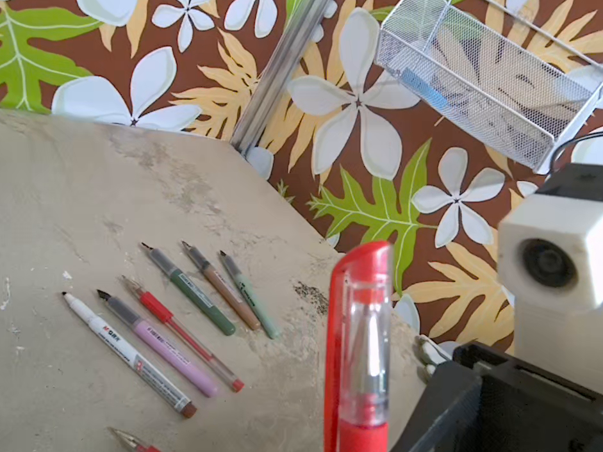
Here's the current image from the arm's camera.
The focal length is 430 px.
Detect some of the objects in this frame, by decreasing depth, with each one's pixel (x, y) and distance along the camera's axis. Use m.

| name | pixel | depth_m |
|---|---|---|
| purple marker | [141, 327] | 0.340 |
| white marker | [173, 395] | 0.314 |

